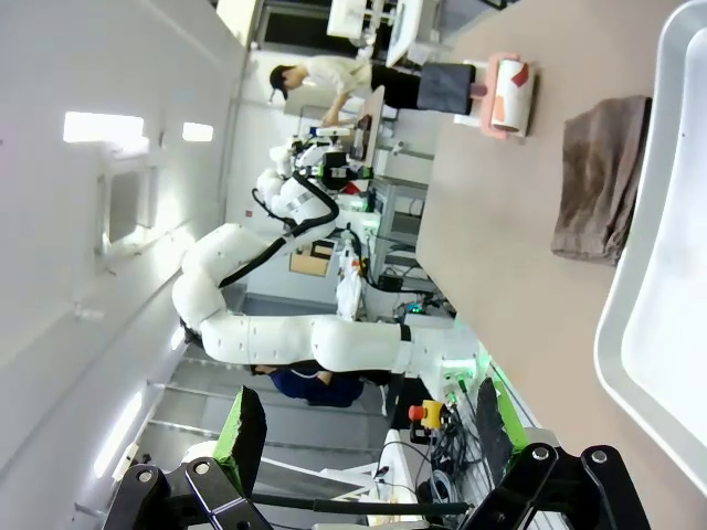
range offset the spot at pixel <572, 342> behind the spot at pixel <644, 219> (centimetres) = 11.4
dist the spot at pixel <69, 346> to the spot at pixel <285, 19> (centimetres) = 473.6
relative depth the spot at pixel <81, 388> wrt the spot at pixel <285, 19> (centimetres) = -236.1
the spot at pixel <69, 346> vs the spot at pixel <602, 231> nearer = spot at pixel <602, 231>
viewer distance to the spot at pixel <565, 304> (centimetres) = 42.0
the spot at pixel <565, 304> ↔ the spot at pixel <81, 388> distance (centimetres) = 295.1
